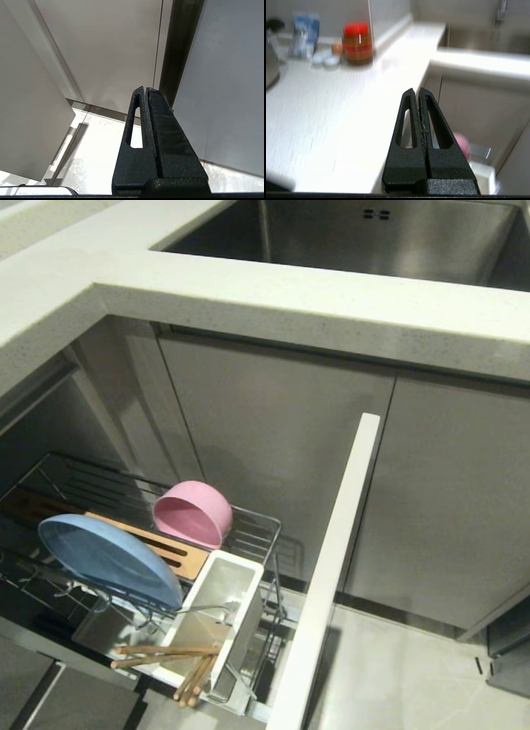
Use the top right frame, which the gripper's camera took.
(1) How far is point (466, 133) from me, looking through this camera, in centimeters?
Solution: 75 cm.
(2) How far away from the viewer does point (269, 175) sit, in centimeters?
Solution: Approximately 28 cm.
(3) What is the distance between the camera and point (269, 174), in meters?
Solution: Roughly 0.28 m from the viewpoint.
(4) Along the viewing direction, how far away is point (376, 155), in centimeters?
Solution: Roughly 29 cm from the viewpoint.
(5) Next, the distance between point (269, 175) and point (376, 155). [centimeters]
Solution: That's roughly 17 cm.
